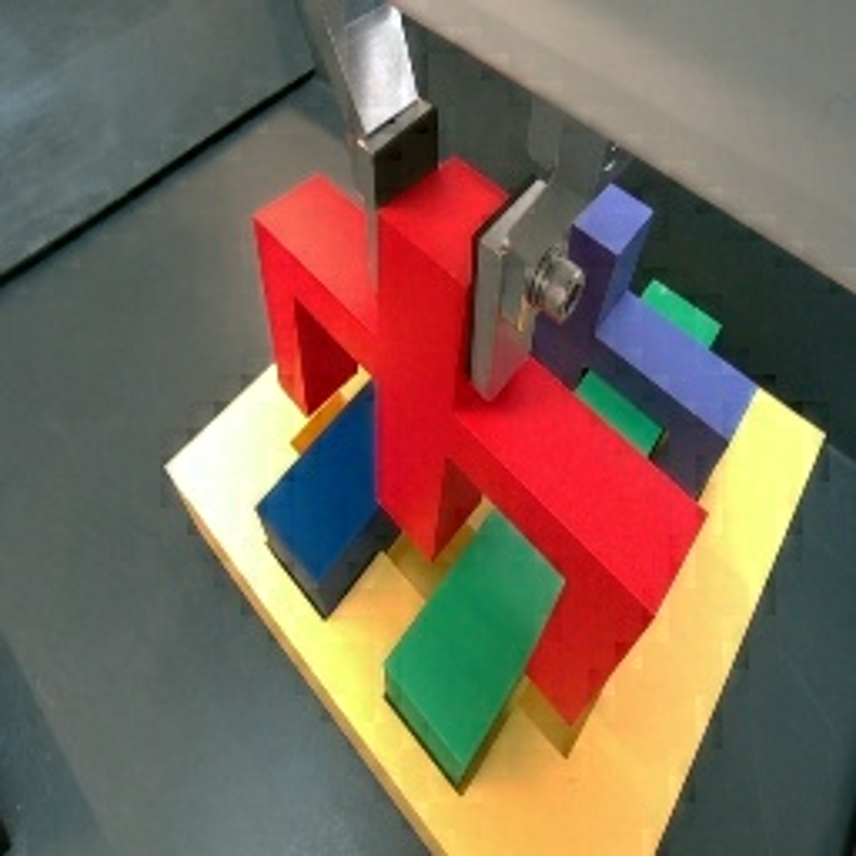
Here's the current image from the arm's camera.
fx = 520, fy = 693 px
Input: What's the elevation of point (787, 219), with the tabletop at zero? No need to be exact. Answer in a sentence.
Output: It's 23 centimeters up.
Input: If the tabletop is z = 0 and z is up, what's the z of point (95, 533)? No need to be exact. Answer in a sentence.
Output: Its height is 0 centimeters.
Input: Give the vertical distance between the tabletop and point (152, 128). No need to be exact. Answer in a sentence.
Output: Its height is 2 centimeters.
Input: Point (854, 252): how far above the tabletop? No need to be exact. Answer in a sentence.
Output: Its height is 23 centimeters.
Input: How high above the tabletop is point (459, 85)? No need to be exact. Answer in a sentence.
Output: It's 5 centimeters up.
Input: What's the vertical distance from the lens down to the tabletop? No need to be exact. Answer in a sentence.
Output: It's 26 centimeters up.
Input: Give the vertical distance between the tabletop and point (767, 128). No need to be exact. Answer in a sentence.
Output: It's 23 centimeters up.
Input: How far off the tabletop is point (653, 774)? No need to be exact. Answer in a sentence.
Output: It's 5 centimeters up.
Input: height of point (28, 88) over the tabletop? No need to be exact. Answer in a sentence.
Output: It's 6 centimeters up.
